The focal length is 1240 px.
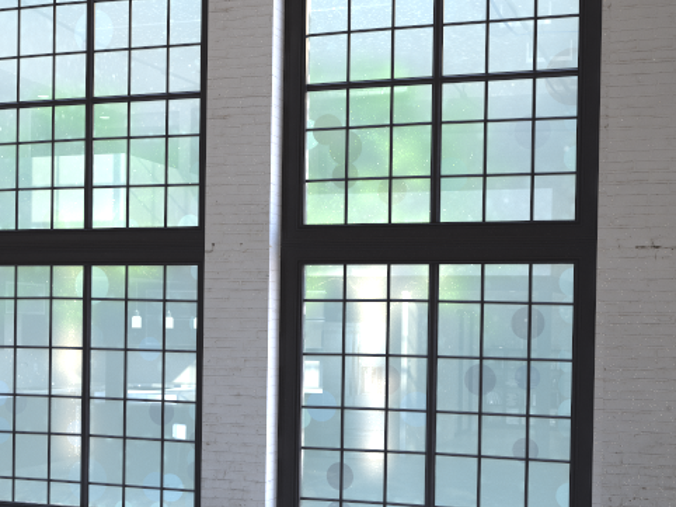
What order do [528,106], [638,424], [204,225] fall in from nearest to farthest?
[638,424]
[528,106]
[204,225]

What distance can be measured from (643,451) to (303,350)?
107 inches

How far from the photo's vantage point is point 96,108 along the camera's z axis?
10.6m

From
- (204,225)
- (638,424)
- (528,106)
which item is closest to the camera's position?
(638,424)

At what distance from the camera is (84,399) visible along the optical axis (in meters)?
10.5

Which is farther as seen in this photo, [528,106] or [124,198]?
[124,198]

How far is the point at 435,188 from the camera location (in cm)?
969

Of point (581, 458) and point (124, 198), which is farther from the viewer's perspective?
point (124, 198)

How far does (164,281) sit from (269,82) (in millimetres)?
1877

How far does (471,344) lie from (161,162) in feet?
9.88

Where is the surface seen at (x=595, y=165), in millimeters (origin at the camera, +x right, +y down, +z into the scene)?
(1863, -633, 9326)

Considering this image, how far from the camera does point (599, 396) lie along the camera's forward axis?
8957 millimetres

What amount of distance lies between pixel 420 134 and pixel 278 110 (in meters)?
1.14

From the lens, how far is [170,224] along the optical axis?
34.0 ft

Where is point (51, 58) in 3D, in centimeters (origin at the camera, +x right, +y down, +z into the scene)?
(-249, -169, 1079)

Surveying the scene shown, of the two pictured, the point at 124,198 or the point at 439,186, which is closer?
the point at 439,186

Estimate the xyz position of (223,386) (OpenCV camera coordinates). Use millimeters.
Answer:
(-906, 1056, 9800)

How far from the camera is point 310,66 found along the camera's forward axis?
10084mm

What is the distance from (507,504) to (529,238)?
201cm

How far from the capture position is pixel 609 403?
8930mm

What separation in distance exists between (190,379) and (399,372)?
5.84 ft

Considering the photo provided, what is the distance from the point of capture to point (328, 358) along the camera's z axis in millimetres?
9894

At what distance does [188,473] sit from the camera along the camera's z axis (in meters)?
10.2
